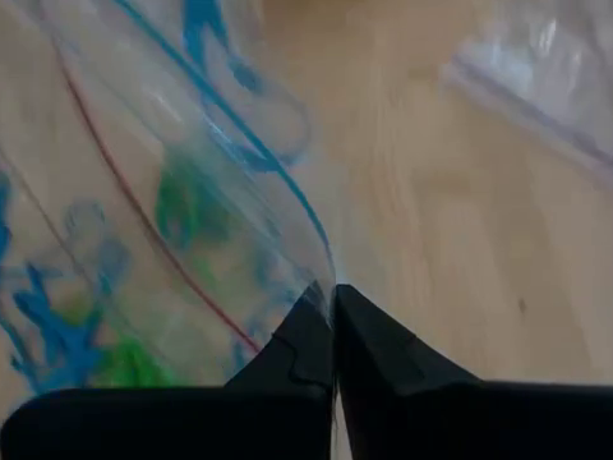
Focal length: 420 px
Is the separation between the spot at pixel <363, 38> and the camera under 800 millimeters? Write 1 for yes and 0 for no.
1
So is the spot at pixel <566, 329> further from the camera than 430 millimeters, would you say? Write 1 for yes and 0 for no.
0
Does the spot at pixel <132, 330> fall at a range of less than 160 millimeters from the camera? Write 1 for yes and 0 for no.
0
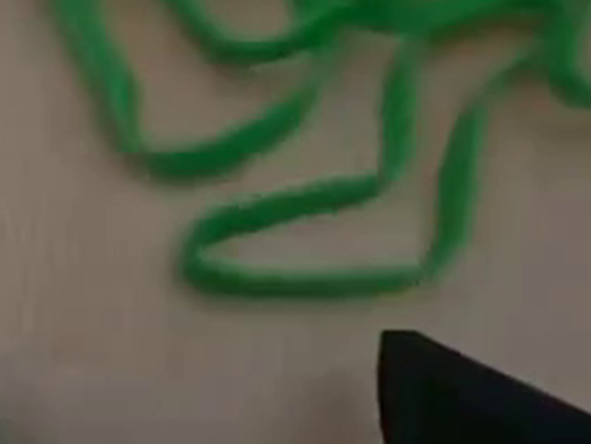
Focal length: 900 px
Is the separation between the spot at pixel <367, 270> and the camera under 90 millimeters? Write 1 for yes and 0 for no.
0
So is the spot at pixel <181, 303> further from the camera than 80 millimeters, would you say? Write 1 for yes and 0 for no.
1
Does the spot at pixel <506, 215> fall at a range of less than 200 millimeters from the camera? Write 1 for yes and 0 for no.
1
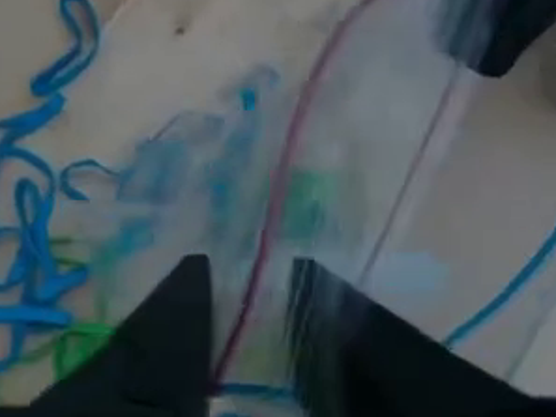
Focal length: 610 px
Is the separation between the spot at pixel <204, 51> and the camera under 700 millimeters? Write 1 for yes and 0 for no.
1
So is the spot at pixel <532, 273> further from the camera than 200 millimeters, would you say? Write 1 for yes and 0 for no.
1
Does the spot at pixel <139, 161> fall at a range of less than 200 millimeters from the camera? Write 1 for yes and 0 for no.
0
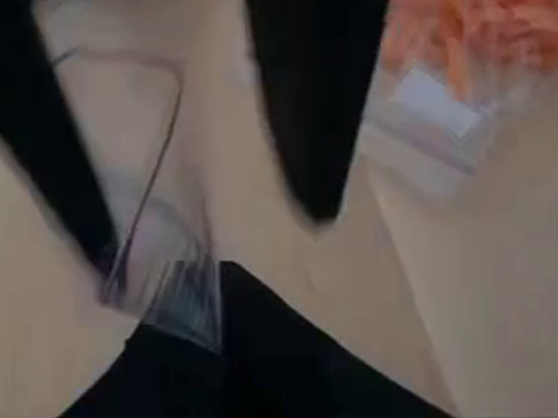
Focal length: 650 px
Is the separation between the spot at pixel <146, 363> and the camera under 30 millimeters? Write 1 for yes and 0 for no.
0
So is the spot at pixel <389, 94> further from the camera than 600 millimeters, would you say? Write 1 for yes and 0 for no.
0
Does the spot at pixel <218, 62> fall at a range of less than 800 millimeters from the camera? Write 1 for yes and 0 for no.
1
